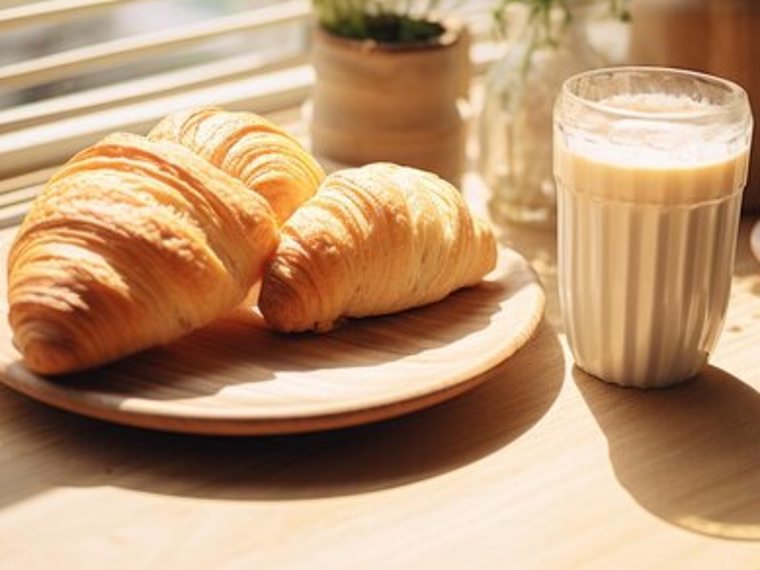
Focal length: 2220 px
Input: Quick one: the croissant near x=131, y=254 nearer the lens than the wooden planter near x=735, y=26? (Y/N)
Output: Y
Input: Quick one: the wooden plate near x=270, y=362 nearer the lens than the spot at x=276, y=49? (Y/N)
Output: Y
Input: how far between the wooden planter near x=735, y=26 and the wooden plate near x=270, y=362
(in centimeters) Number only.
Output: 33.3
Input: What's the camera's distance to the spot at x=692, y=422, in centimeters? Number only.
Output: 93.5
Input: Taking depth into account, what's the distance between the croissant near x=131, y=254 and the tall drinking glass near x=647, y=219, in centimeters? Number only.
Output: 21.2
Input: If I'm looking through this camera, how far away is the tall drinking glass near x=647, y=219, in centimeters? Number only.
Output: 92.0
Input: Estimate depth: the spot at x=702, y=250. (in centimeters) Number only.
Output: 93.2
